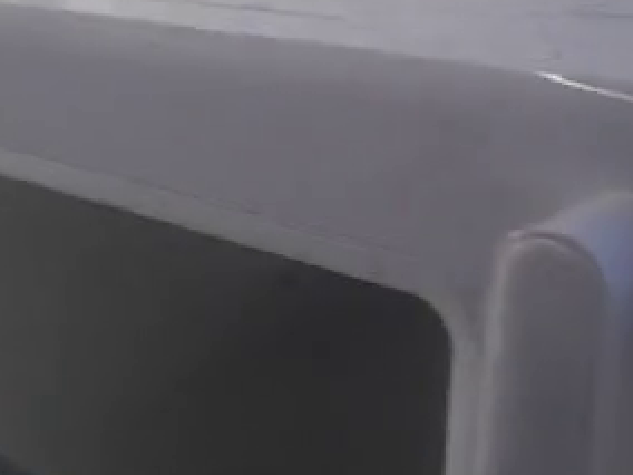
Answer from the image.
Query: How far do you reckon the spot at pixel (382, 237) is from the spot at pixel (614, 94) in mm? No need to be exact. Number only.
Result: 63
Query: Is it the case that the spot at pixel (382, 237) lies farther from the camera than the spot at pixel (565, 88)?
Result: yes
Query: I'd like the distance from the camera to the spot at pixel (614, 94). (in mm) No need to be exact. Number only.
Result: 209
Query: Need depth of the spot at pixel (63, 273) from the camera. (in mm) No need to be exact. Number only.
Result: 358
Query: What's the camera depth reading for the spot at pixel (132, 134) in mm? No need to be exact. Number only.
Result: 299
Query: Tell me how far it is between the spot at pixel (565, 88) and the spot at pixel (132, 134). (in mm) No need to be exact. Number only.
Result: 129
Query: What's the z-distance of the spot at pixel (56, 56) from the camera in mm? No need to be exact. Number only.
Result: 312
